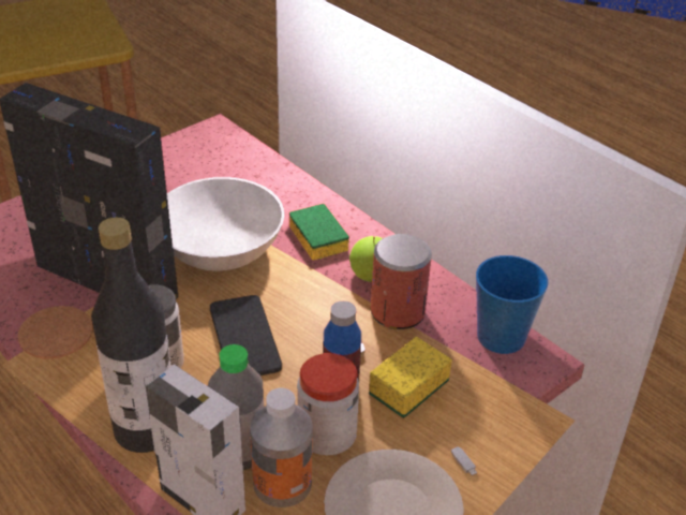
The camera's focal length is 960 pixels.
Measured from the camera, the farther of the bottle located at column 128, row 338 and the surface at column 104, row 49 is the surface at column 104, row 49.
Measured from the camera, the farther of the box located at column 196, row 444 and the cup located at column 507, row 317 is the cup.
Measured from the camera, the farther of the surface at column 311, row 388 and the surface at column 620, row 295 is the surface at column 620, row 295.
